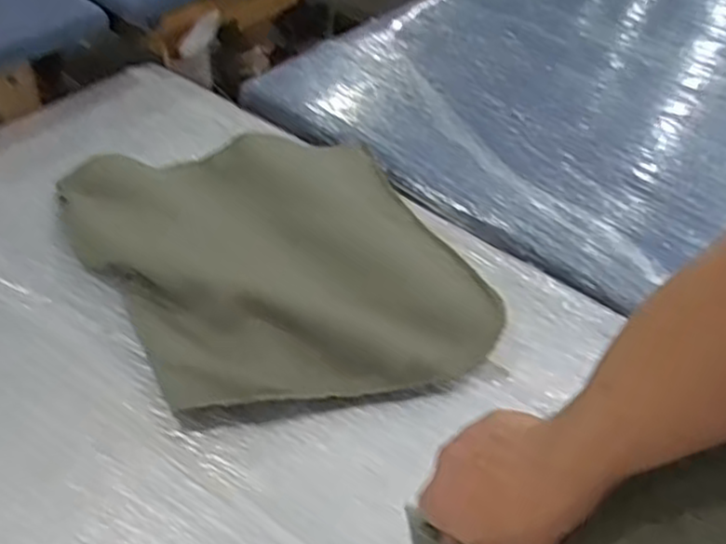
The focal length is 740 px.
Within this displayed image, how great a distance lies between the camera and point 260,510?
0.712 meters

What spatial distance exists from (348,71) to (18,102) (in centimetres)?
50.7

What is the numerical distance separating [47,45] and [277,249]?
49.9cm

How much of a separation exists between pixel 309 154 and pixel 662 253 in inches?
19.27

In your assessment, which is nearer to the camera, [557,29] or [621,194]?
[621,194]

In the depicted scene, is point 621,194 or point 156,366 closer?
point 156,366

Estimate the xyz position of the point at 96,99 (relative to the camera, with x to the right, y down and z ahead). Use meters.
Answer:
(-0.413, -0.267, 1.146)

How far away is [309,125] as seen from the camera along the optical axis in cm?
112.3

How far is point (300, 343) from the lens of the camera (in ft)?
2.644

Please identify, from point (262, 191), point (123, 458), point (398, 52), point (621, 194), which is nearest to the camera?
point (123, 458)

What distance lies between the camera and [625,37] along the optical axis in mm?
1391

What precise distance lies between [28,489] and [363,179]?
542 mm

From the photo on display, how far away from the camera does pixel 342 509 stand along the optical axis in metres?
0.724

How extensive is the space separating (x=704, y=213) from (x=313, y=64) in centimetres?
64.6

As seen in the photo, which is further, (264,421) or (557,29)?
(557,29)

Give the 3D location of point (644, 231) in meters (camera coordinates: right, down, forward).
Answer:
(0.383, -0.055, 1.007)

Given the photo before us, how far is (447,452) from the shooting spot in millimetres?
498

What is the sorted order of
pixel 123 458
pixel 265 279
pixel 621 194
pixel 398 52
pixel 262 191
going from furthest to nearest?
pixel 398 52
pixel 621 194
pixel 262 191
pixel 265 279
pixel 123 458

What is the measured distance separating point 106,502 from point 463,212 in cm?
58.0

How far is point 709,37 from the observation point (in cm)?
141.8

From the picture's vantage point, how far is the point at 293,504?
28.43 inches

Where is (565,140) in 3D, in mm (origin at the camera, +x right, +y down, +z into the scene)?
(313, -203, 1143)

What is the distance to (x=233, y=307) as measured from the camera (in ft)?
2.649
